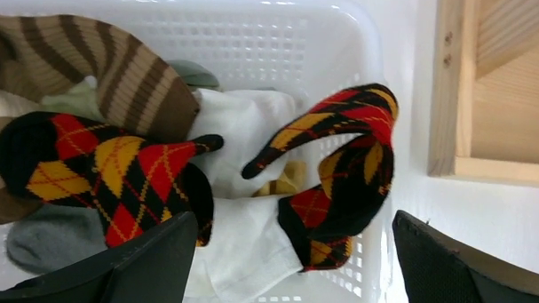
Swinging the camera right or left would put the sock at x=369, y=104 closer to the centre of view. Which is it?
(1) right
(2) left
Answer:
1
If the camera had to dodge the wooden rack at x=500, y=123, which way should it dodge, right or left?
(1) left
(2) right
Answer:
1
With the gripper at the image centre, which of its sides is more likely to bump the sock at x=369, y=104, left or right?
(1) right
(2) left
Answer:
1
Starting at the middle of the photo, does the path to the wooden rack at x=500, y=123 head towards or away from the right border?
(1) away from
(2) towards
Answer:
2
